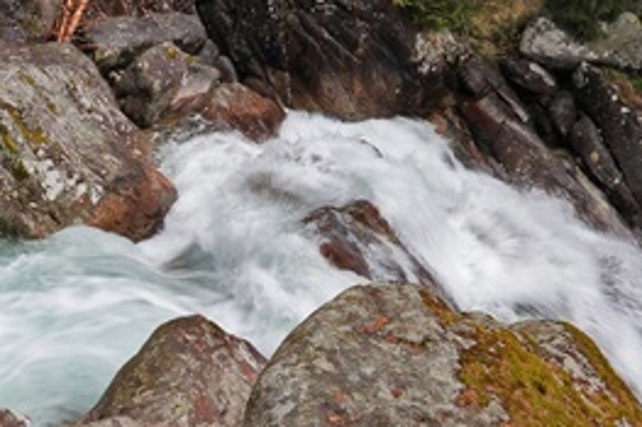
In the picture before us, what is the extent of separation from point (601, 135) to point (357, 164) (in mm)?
5505

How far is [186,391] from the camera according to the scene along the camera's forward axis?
6324 mm

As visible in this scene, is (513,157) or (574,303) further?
(513,157)

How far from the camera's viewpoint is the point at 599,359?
5775mm

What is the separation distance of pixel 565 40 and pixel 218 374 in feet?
40.4

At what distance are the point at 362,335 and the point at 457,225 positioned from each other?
386 inches

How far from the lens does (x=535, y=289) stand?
13.7 meters

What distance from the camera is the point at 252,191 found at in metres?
12.4

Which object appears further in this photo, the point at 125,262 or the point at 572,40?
the point at 572,40

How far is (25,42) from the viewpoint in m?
12.8

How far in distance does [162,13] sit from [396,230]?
6.49 meters

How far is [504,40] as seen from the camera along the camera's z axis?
16906mm

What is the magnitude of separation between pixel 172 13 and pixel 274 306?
7.44m

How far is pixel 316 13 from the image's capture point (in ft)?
52.0

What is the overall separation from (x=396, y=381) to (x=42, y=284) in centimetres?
603

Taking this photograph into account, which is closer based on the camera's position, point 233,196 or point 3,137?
point 3,137

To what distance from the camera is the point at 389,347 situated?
484cm

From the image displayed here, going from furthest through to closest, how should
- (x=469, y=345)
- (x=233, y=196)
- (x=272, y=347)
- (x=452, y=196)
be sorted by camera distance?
(x=452, y=196), (x=233, y=196), (x=272, y=347), (x=469, y=345)

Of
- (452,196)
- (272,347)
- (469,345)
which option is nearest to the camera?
(469,345)

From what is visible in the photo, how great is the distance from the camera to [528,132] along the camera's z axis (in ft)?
53.9

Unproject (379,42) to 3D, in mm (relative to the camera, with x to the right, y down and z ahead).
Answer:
(1148, -3514, 16169)

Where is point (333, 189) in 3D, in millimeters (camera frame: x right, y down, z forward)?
(155, -423, 13080)

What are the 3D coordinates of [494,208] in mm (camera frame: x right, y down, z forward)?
(3128, -133, 15203)
